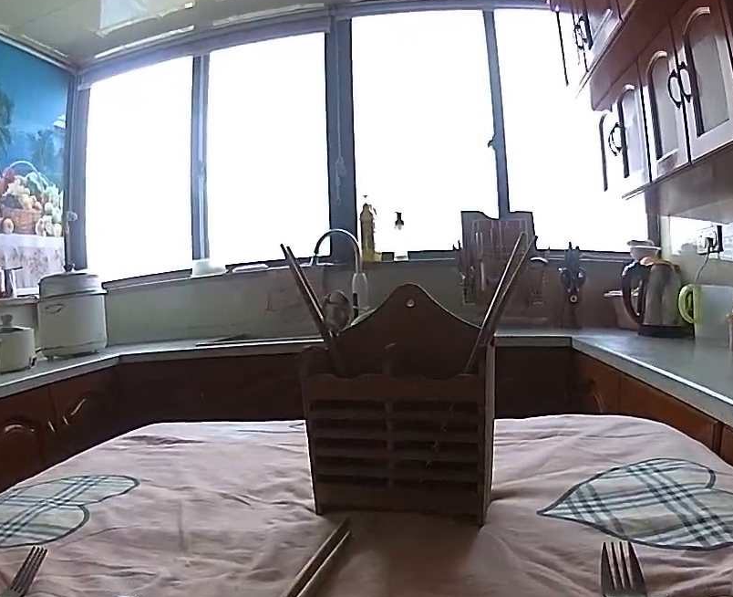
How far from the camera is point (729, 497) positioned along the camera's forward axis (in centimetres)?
35.9

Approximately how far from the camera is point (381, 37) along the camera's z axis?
2214mm

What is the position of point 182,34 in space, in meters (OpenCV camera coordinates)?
(-0.829, -1.268, 2.309)

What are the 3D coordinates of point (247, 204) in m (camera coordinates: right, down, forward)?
(-0.493, -0.406, 2.315)

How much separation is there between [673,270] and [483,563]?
4.688 ft

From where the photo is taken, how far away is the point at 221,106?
91.57 inches

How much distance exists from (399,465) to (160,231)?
222.3 centimetres

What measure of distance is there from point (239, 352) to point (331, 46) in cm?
140.7

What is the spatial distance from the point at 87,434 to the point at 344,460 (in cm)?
133.6

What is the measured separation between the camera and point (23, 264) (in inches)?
80.50

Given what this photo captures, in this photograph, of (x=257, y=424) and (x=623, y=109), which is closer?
(x=257, y=424)

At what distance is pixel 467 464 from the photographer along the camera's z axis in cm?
38.6

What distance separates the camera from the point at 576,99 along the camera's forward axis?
1.906 m

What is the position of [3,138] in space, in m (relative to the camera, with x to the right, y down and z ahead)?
(-1.467, -0.757, 1.909)

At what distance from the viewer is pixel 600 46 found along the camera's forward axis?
1483 mm

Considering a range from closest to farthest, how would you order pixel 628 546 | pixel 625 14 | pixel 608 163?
pixel 628 546 → pixel 625 14 → pixel 608 163

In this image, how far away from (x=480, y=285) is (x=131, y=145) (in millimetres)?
1683

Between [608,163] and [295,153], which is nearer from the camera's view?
[608,163]

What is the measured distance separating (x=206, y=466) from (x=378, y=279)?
1.581m

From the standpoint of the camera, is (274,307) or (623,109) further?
(274,307)

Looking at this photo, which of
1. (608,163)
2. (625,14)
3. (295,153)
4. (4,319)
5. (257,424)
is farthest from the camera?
(295,153)

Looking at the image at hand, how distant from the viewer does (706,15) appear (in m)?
0.951

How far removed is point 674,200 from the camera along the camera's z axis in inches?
71.21
